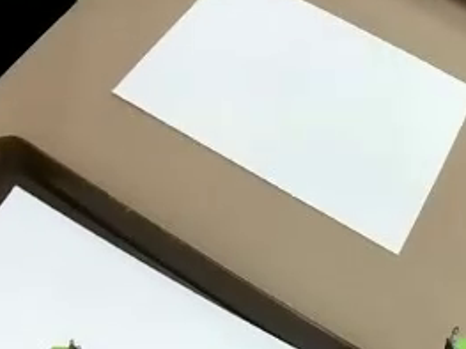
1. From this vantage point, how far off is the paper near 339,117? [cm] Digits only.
59.2
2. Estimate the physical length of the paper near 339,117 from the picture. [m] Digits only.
0.296
